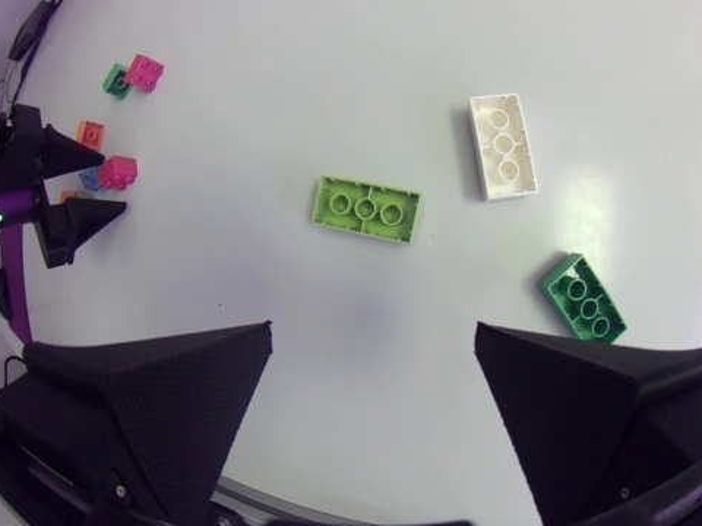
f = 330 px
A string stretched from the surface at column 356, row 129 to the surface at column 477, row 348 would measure 16.5 centimetres.
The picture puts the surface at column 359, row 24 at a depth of 20.6 centimetres.
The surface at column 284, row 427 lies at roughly 25.2 centimetres from the camera.
